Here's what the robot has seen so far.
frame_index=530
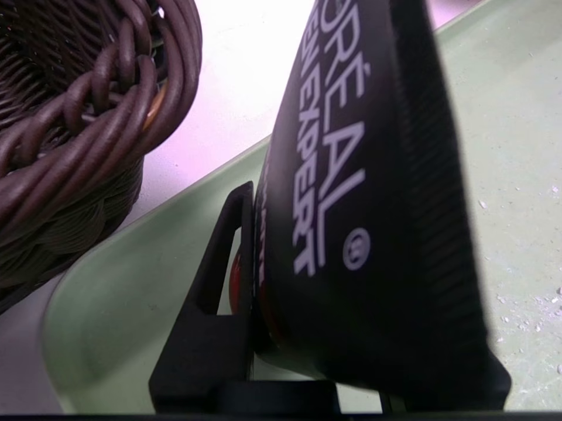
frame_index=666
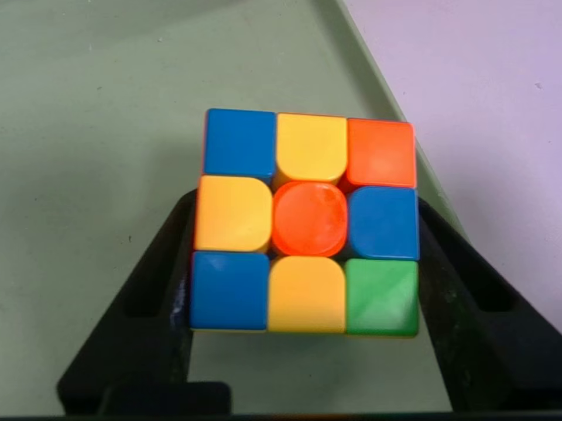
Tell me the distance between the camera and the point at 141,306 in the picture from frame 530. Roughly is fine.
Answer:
15 cm
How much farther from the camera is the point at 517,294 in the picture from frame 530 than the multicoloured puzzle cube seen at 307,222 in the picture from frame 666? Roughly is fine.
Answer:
6 cm
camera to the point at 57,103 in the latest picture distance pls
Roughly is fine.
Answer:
15 cm
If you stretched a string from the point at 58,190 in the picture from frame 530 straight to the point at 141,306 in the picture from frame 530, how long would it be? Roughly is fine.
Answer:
9 cm
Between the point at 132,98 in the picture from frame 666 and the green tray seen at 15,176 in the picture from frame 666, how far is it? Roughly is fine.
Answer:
5 cm
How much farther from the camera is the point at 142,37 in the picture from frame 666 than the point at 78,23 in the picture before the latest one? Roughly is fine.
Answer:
4 cm
